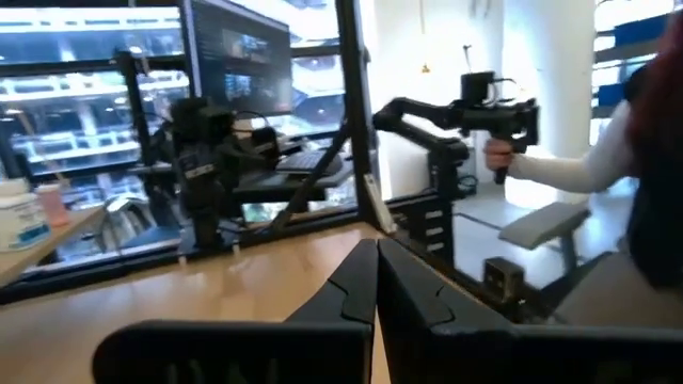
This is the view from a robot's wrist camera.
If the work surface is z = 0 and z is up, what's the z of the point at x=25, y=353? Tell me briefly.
Measured up from the work surface, the point at x=25, y=353 is at 0.000 m.
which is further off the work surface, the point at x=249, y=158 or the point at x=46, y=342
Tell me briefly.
The one that's higher is the point at x=249, y=158.
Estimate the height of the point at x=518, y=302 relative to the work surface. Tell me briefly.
The point at x=518, y=302 is 0.016 m above the work surface.
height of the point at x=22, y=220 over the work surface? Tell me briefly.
Relative to the work surface, the height of the point at x=22, y=220 is 0.180 m.
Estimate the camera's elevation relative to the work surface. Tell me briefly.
The camera is 0.286 m above the work surface.
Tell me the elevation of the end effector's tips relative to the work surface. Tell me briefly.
The tool tip's height over the work surface is 0.235 m.
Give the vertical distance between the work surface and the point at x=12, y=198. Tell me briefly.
Measured up from the work surface, the point at x=12, y=198 is at 0.208 m.
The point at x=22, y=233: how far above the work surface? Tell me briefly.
The point at x=22, y=233 is 0.164 m above the work surface.
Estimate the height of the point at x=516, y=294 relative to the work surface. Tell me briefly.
The point at x=516, y=294 is 0.026 m above the work surface.
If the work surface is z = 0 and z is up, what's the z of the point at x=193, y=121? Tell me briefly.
The point at x=193, y=121 is 0.266 m above the work surface.
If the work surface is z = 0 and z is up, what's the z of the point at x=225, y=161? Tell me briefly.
Measured up from the work surface, the point at x=225, y=161 is at 0.199 m.
